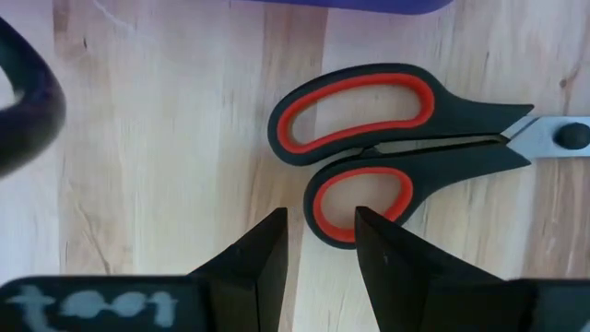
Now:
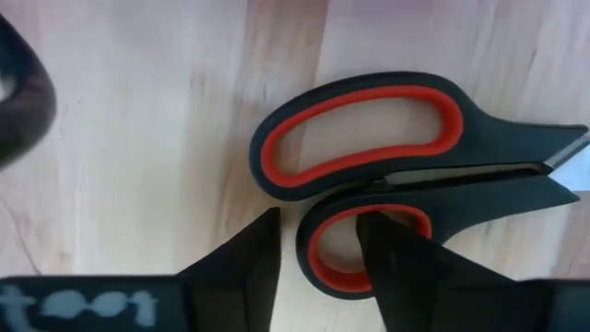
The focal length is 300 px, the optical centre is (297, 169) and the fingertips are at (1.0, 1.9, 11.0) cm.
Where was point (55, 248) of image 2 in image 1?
[120, 243]
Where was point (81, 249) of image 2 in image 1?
[139, 244]
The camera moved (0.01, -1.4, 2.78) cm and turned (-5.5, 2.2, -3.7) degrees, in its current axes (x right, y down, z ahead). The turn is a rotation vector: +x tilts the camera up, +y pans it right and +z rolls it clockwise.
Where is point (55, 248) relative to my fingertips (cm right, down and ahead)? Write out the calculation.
In image 1: (120, 243)
Lens distortion: small
Without the rotation = (120, 243) rotated by (5.5, -2.2, 3.7) degrees = (104, 203)
Parallax in x = 104 − 55 = 49 px
Pixels from centre = 104 − 297 = -193 px
Depth = (focal length × move right − pixels from centre × move ahead) / parallax = (300 × 0.01 − (-193) × 2.78) / 49 = (3 − (-536.54)) / 49 = 539.54 / 49 = 11.0 cm
Right of the camera ≈ -9.0 cm
Down from the camera ≈ 3.0 cm
Offset = (right, down, depth) − fingertips = (-9.0, 3.0, 11.0) − (1.0, 1.9, 11.0) = (-10.0, 1.1, 0.0) cm
Is that point where the fingertips would close? no
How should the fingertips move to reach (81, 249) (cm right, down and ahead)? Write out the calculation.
In image 1: (139, 244)
Lens distortion: small
Without the rotation = (139, 244) rotated by (5.5, -2.2, 3.7) degrees = (123, 205)
Parallax in y = 205 − 249 = -44 px
Pixels from centre = 205 − 169 = 36 px
Depth = (focal length × move down − pixels from centre × move ahead) / parallax = (300 × (-1.4) − 36 × 2.78) / (-44) = (-420 − 100.08) / (-44) = -520.08 / (-44) = 11.8 cm
Right of the camera = (x − centre x) × depth / focal length = (81 − 297) × 11.8 / 300 = -8.5 cm
Down from the camera = (y − centre y) × depth / focal length = (249 − 169) × 11.8 / 300 = 3.1 cm
Offset = (right, down, depth) − fingertips = (-8.5, 3.1, 11.8) − (1.0, 1.9, 11.0) = (-9.5, 1.2, 0.8) cm
Is that point where the fingertips would close? no
